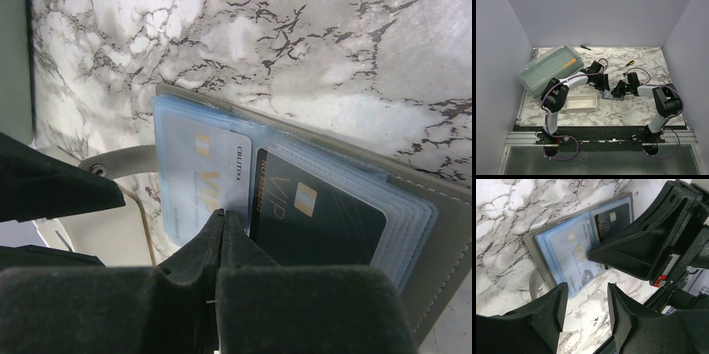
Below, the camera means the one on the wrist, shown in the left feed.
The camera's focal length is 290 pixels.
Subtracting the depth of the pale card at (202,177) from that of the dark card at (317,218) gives -5.0 centimeters.
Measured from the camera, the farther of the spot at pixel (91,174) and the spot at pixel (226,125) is the spot at pixel (91,174).
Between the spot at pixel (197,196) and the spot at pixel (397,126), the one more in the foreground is the spot at pixel (397,126).
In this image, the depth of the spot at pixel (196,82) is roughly 14.7 centimeters.
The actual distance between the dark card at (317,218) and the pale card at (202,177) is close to 6.9 centimeters.
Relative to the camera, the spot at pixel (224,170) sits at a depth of 13.7 centimeters.
